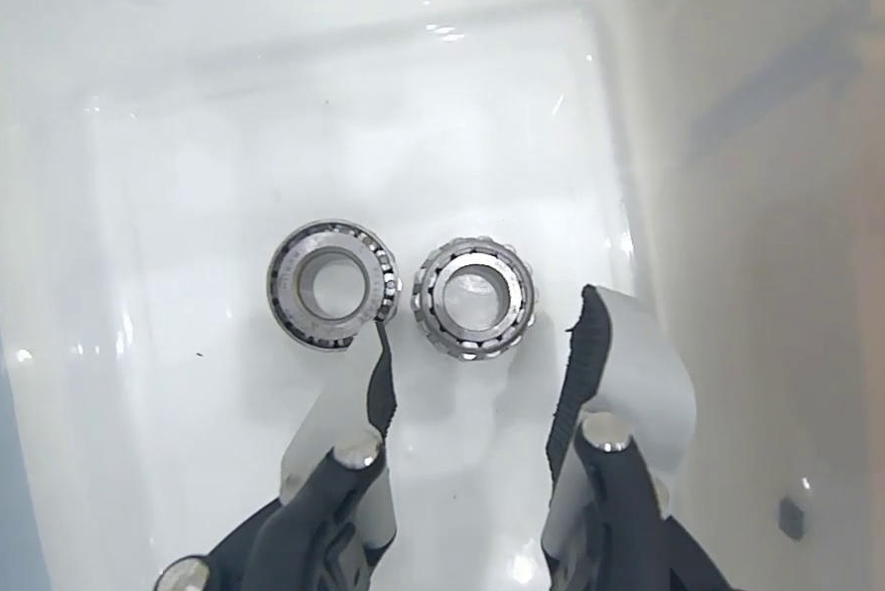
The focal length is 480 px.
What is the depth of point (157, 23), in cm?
14.6
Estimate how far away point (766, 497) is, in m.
0.111
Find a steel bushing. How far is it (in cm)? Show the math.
Position in the image: (473, 296)
Edges: (434, 252), (513, 344)
Apparent size = √((513 - 434)² + (344 - 252)²) = 121 px
Real size ≈ 3.6 cm
Distance from the camera = focal length × real size / apparent size = 480 × 3.6 / 121 = 14.3 cm
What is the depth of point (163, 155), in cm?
14.8
